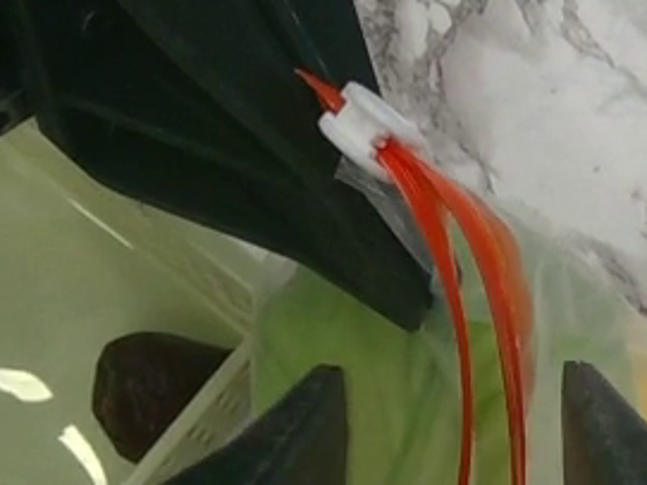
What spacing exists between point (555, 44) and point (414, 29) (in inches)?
2.68

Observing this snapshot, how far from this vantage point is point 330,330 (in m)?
0.220

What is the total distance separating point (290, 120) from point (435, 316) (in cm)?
5.6

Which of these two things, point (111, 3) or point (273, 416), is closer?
point (273, 416)

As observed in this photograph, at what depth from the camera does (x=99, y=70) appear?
184mm

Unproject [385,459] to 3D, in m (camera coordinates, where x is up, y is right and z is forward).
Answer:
(-0.049, 0.014, 0.212)

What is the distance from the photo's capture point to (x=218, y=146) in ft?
0.586

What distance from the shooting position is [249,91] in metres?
0.158

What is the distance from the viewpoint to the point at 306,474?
0.350ft

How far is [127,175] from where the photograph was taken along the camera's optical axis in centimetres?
20.0

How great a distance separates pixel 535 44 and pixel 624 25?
0.045 meters

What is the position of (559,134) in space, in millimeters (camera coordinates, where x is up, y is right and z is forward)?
(50, 109, 425)

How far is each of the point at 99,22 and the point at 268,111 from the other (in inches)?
1.52

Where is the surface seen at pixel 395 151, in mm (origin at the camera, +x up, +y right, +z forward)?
(16, 13, 165)

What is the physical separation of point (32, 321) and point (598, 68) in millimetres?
277

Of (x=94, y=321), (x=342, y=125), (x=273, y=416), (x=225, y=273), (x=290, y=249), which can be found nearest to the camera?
(x=273, y=416)

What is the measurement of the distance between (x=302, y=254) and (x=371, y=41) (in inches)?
11.04

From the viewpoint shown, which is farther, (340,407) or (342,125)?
(342,125)

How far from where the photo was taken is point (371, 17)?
1.498 ft

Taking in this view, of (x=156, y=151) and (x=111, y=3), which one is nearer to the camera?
(x=111, y=3)

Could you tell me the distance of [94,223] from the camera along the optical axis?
1.417ft

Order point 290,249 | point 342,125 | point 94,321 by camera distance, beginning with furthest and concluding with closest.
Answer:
1. point 94,321
2. point 290,249
3. point 342,125

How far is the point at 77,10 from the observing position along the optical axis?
6.75 inches
